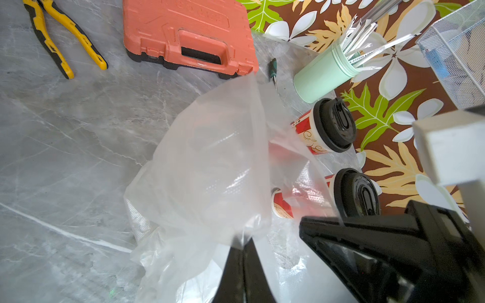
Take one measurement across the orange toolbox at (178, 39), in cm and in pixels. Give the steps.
Physical size ~ 27.0 cm
Edges: (124, 39), (252, 39)
Size in pixels = 252 - 124 = 128 px
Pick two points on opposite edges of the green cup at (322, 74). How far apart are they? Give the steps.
Physical size ~ 9.9 cm
Edges: (312, 60), (333, 89)
Size in pixels = sqrt((333 - 312)**2 + (89 - 60)**2) = 36 px
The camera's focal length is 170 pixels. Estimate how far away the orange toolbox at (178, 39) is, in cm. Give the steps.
Distance from the camera = focal length * physical size / size in pixels = 170 * 27.0 / 128 = 35.9 cm
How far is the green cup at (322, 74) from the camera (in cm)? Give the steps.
Distance from the camera = focal length * physical size / size in pixels = 170 * 9.9 / 36 = 46.8 cm
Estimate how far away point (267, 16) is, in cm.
52.1
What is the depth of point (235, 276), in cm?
6.6
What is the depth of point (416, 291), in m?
0.096
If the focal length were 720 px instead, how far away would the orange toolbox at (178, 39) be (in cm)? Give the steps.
Distance from the camera = focal length * physical size / size in pixels = 720 * 27.0 / 128 = 151.9 cm
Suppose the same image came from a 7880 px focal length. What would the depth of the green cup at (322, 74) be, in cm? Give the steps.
Distance from the camera = focal length * physical size / size in pixels = 7880 * 9.9 / 36 = 2167.0 cm
